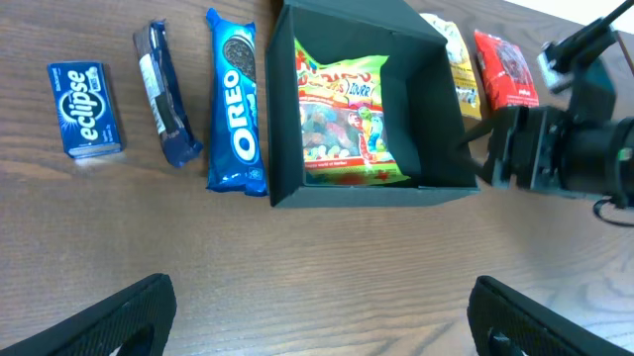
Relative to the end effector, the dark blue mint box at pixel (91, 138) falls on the left.
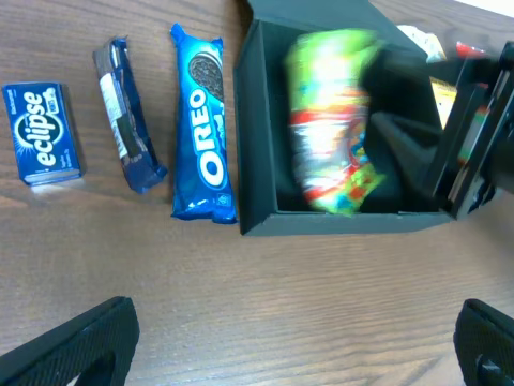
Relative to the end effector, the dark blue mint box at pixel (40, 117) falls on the left.
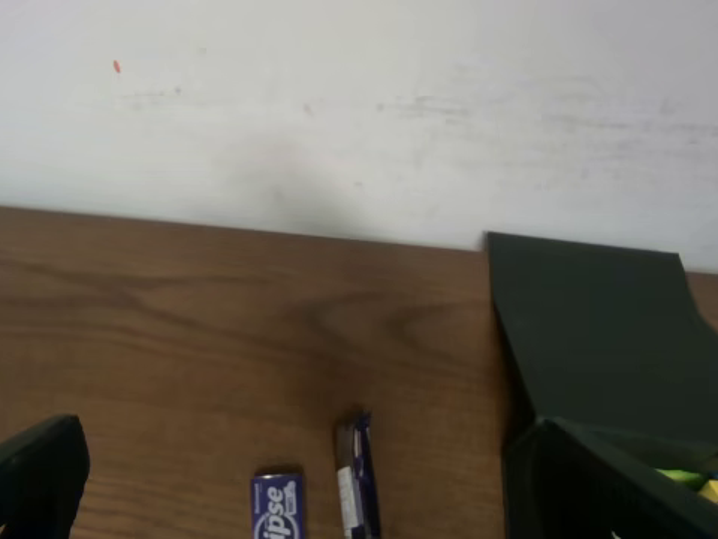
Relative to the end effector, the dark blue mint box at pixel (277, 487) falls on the left.
